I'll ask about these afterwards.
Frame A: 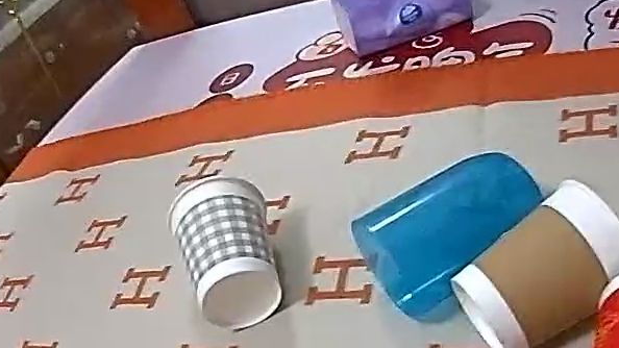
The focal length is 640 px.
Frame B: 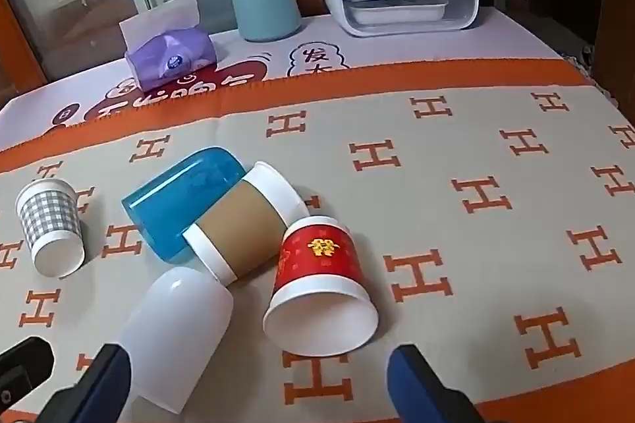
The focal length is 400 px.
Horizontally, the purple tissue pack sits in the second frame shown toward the left.
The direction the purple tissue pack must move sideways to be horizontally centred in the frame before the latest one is left.
